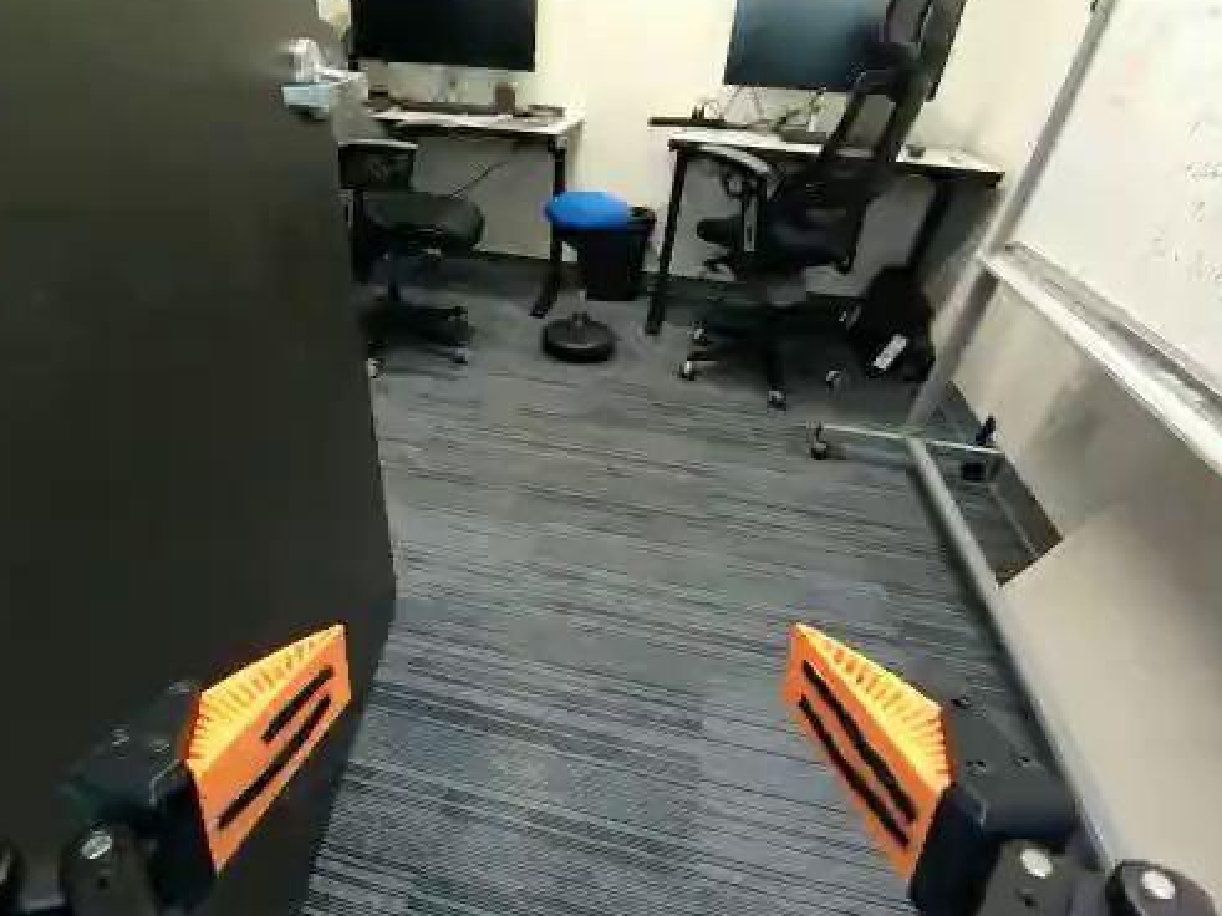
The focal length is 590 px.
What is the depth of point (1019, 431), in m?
1.830
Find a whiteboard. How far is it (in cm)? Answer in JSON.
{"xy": [1178, 200], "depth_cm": 98.0}
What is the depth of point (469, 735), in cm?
115.2
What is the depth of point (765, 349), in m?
2.448
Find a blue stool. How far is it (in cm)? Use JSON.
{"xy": [581, 217], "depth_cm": 210.3}
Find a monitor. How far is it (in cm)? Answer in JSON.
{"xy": [441, 13], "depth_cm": 248.8}
